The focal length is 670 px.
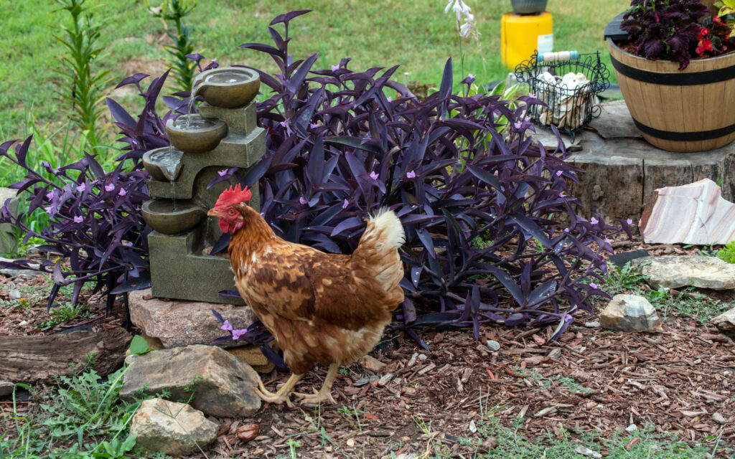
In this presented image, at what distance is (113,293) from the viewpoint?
3.64 m

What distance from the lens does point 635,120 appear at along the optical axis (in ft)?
17.2

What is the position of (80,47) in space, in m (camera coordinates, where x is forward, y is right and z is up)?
(5.80, -2.48, 1.58)

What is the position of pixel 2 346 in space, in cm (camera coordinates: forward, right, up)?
(334, -182, -58)

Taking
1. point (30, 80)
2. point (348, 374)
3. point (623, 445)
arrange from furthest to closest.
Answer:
point (30, 80) → point (348, 374) → point (623, 445)

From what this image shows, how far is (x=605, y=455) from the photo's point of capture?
277 centimetres

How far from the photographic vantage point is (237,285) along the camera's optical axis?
3135mm

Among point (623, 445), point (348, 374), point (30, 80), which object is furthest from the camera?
point (30, 80)

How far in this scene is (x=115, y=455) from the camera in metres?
2.75

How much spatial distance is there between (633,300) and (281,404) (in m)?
1.98

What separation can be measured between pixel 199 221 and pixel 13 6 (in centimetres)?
896

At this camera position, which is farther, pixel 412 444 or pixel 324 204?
pixel 324 204

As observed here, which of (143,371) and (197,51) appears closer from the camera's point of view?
(143,371)

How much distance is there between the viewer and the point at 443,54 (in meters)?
9.54

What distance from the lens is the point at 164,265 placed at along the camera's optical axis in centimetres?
336

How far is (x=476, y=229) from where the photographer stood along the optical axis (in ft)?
11.8

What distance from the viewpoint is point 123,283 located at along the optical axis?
357 centimetres

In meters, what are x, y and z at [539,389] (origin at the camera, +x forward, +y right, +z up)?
(3.23, 0.83, -0.78)

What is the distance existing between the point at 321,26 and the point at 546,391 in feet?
26.7

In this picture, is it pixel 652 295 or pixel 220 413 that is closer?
pixel 220 413

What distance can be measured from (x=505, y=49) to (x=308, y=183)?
618 cm

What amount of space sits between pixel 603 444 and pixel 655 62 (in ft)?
9.66

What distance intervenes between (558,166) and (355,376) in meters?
1.61
